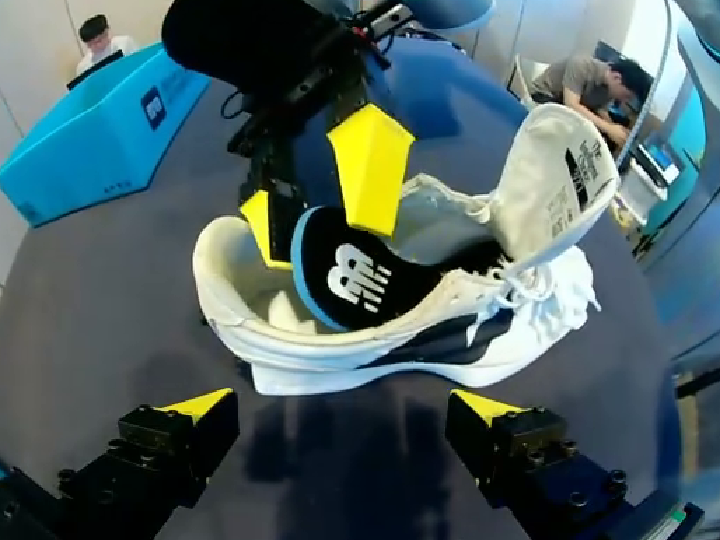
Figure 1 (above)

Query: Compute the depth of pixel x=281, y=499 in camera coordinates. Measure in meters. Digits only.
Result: 0.150
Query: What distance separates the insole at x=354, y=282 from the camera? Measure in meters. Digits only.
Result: 0.132
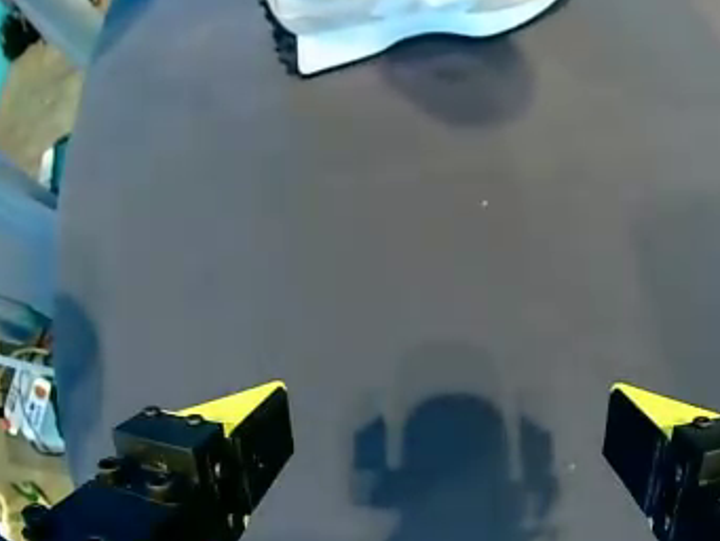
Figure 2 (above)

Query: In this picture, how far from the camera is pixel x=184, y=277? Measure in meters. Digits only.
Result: 0.330
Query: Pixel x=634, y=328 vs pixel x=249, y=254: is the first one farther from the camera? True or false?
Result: False
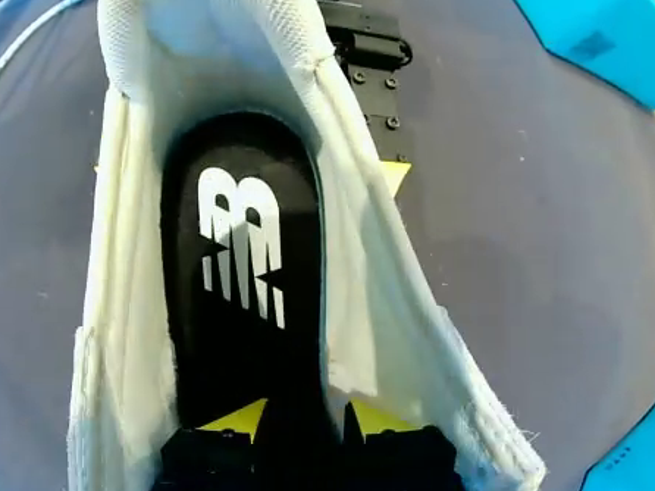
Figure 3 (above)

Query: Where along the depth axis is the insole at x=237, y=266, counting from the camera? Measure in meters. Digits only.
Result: 0.106
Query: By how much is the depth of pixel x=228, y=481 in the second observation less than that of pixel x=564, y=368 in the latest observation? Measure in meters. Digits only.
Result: 0.078
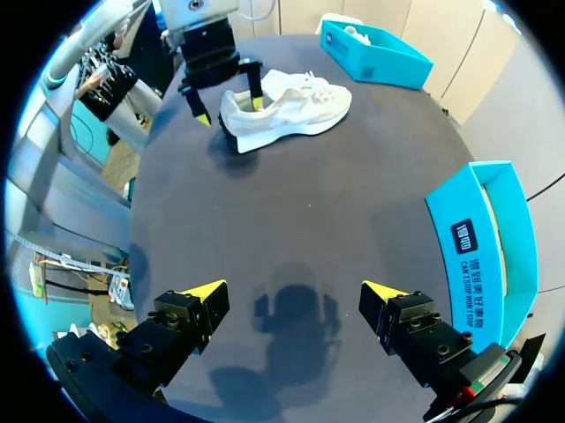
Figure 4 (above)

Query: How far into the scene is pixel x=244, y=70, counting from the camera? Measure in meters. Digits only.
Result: 0.212
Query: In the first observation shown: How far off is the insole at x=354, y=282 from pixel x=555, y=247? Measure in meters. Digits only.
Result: 0.089
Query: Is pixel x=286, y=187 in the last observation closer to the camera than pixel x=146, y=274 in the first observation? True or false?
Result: False
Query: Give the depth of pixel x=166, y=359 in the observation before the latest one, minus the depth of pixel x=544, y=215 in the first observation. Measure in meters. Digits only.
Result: -0.038
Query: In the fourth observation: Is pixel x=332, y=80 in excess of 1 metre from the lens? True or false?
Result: False
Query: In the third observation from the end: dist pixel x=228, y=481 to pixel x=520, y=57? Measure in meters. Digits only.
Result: 0.357
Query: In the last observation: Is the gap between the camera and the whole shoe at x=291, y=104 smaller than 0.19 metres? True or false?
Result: False
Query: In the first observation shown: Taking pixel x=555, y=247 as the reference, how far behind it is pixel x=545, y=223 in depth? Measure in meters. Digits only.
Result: 0.031
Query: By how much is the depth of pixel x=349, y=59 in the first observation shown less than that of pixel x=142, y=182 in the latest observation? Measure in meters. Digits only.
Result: 0.223
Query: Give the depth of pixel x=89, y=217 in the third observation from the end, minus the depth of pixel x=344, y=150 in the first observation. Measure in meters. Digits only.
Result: 0.269
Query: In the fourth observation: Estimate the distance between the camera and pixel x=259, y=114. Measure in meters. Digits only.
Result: 0.279
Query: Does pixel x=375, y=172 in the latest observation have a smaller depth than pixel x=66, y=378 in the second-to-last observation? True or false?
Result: False
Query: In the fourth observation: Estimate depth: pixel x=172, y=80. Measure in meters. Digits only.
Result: 0.488
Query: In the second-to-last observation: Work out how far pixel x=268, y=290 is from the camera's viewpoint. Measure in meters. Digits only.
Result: 0.107
